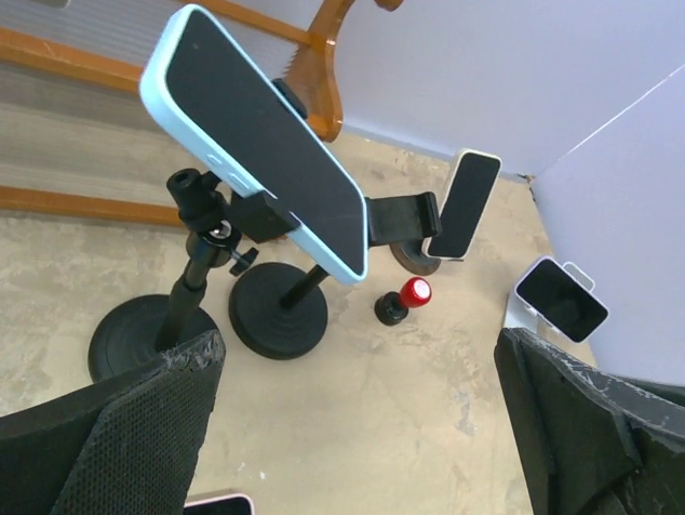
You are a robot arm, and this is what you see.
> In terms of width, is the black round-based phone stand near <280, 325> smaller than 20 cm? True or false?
true
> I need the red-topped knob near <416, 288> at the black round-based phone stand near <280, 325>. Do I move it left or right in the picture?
left
